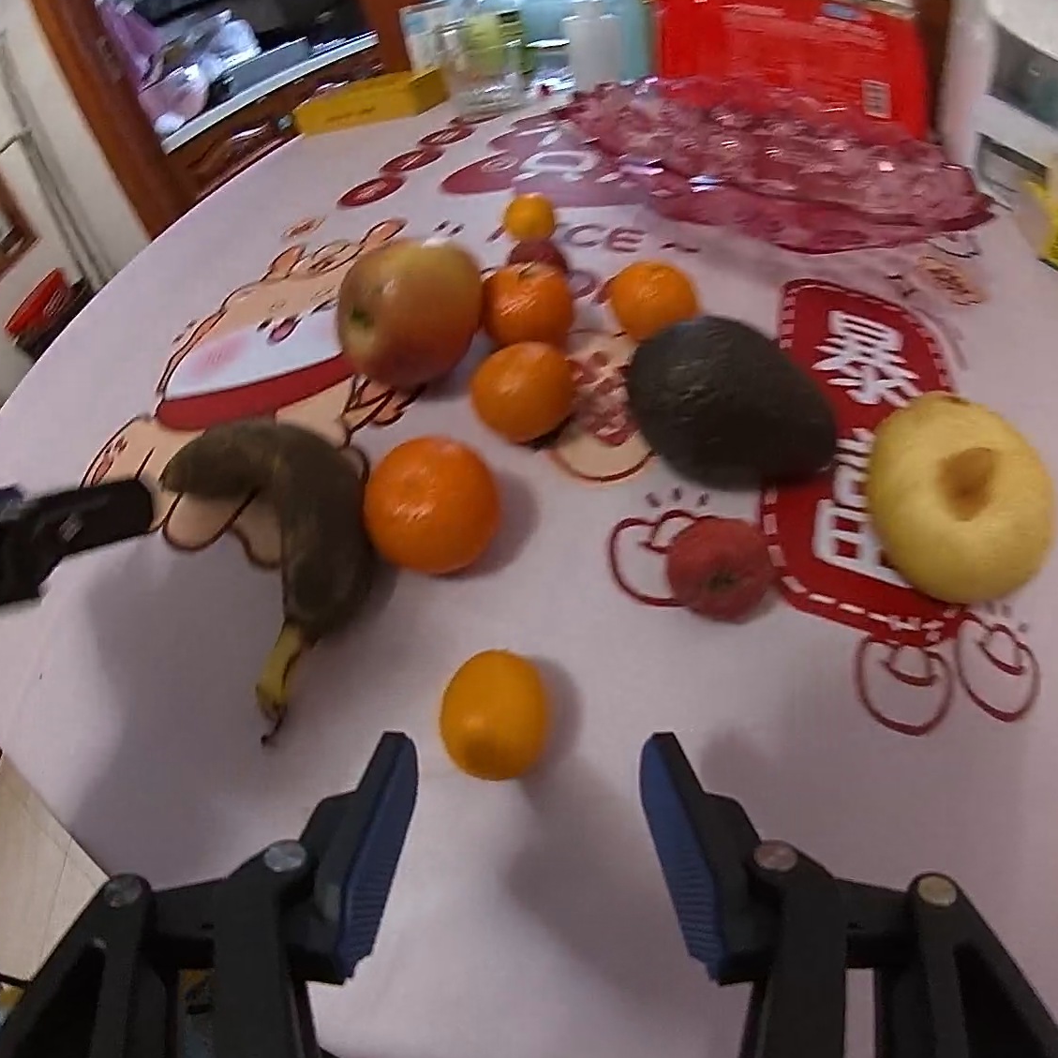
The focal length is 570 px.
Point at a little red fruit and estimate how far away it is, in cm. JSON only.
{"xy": [716, 567], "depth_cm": 15.7}
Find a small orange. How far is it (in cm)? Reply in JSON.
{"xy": [495, 714], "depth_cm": 14.9}
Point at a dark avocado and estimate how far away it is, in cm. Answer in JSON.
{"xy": [728, 400], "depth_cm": 16.5}
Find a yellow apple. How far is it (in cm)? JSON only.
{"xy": [961, 496], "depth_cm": 13.6}
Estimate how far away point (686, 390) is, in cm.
16.7
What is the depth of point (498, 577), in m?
0.20
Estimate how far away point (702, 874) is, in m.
0.08
